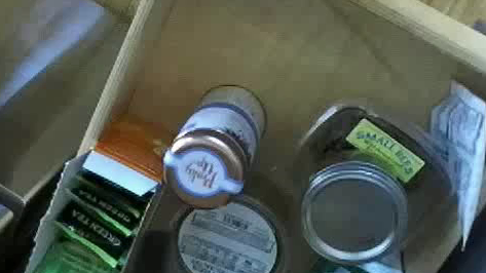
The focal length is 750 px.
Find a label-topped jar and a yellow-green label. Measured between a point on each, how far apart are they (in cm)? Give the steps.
Label-topped jar: at (215, 145), depth ≈ 58.8 cm
Yellow-green label: at (371, 140), depth ≈ 64.2 cm
Offset in the image plane ≈ 13.2 cm
Depth offset = 64.2 − 58.8 = 5.4 cm
Distance = √(offset in the image plane² + depth offset²) = √(13.2² + 5.4²) = 14.3 cm
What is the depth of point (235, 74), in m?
0.71
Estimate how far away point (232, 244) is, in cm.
70.5
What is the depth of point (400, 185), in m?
0.60
